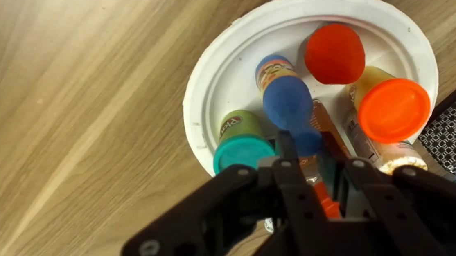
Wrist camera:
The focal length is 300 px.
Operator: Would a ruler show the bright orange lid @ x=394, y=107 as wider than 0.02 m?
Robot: Yes.
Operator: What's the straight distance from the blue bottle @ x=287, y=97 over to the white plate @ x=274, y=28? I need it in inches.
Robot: Looks like 2.6 in.
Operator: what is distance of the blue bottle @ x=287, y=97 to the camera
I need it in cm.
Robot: 19.1 cm or so.
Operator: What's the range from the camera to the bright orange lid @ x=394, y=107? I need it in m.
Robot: Depth: 0.217 m.
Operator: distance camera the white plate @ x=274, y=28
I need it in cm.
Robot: 22.8 cm or so.
